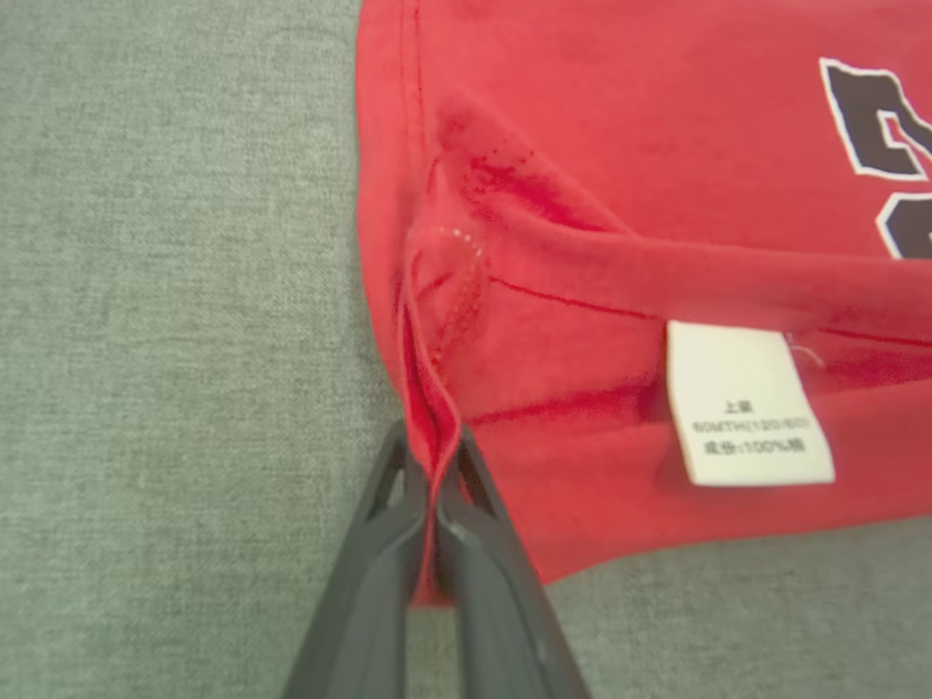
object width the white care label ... 2.8 cm.
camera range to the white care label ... 10.9 cm.
